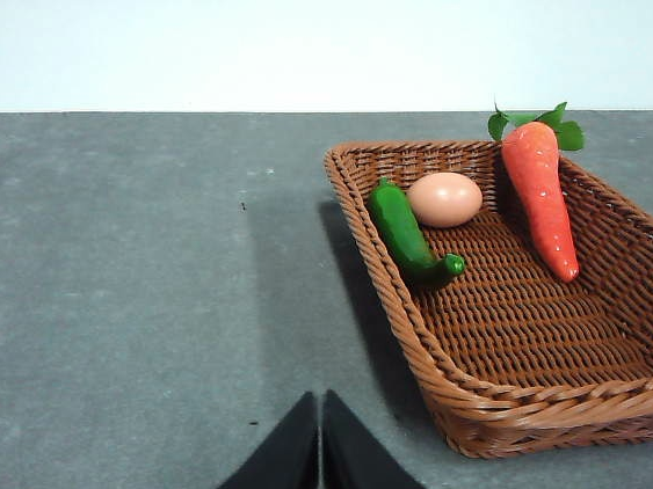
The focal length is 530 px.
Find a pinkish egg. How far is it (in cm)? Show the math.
Position in the image: (444, 199)
Endpoints: (408, 200), (481, 200)
Size in pixels = 481 - 408 = 73 px
Real size ≈ 5.8 cm
Depth = focal length · real size / size in pixels = 530 · 5.8 / 73 = 42.1 cm
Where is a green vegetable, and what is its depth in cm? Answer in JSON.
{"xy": [390, 209], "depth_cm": 39.1}
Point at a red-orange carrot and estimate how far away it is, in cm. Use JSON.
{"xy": [529, 147], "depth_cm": 41.1}
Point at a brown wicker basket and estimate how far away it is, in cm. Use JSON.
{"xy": [529, 362], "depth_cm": 30.3}
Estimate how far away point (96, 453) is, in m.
0.26
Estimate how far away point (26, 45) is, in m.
0.64
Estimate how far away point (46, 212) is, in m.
0.46
